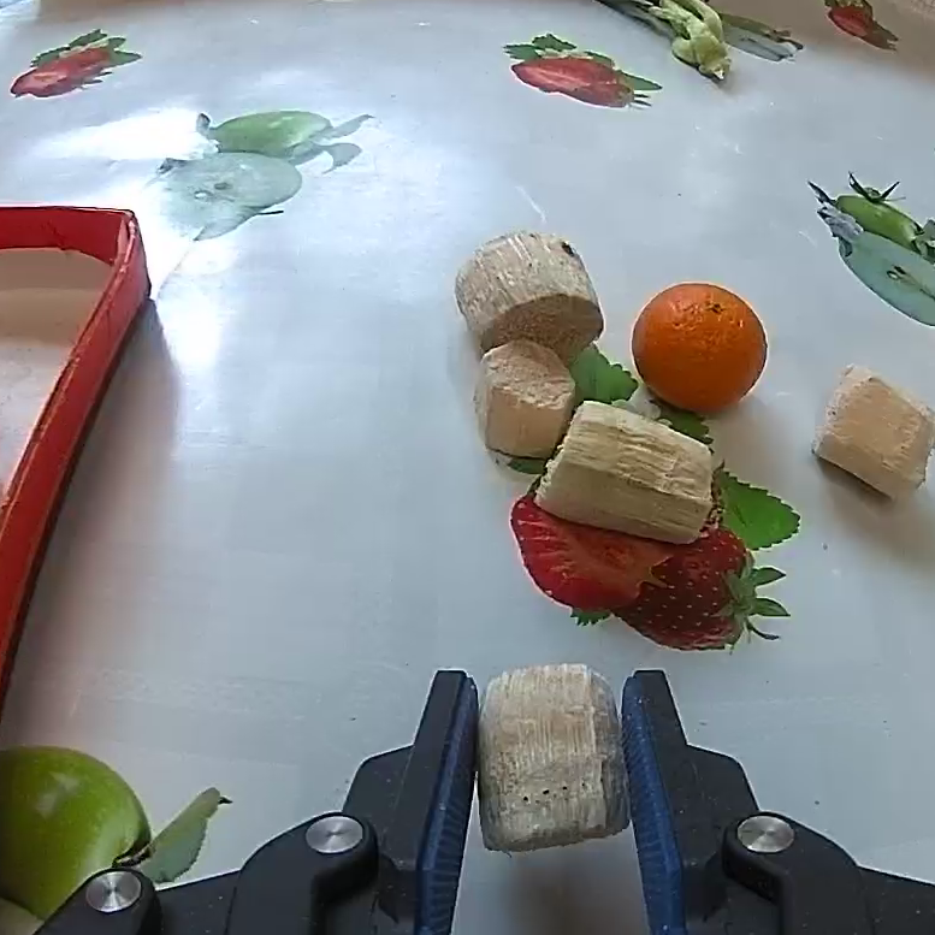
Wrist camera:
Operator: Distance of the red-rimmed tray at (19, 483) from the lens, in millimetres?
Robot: About 122 mm.
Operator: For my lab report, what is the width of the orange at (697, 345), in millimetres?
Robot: It's about 36 mm across.
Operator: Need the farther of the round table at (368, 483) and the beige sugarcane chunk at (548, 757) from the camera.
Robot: The more distant is the round table.
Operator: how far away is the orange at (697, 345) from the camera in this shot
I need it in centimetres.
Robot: 18.4 cm.
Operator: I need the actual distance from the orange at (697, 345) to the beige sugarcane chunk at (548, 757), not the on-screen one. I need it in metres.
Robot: Just about 0.116 m.
